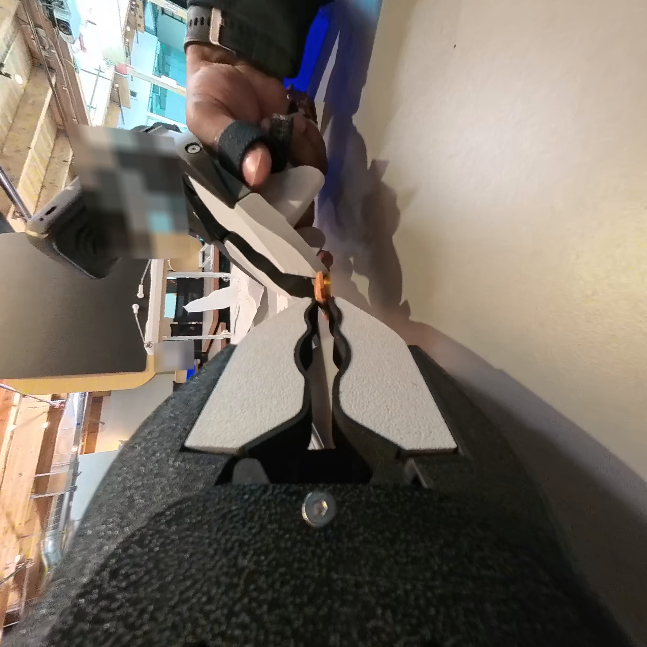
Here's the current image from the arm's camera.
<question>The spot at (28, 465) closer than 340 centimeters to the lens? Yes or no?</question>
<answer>no</answer>
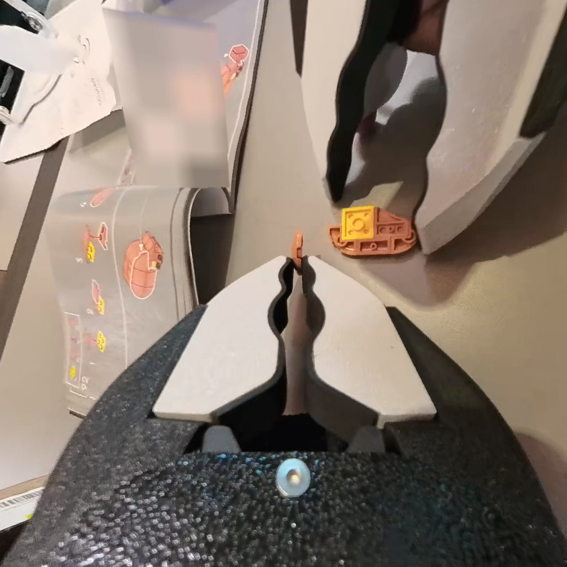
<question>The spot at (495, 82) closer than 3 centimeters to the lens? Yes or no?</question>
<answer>no</answer>
